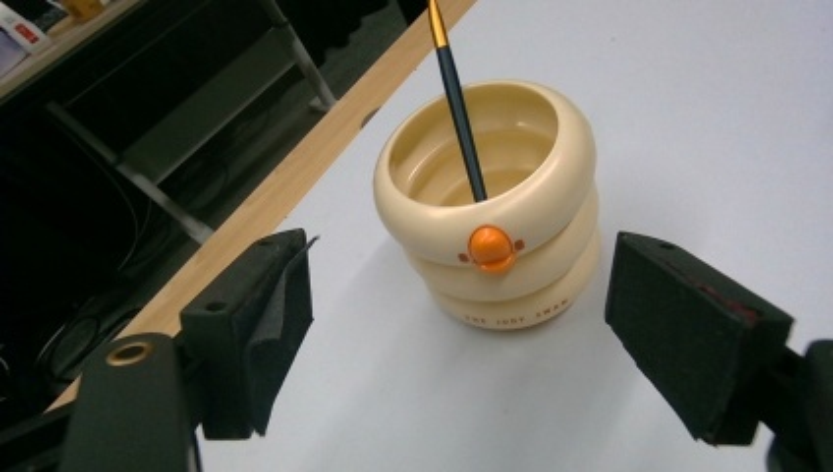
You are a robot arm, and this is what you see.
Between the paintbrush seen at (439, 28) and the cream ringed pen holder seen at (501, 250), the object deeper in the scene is the paintbrush.
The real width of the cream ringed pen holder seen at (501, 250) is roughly 0.10 metres.
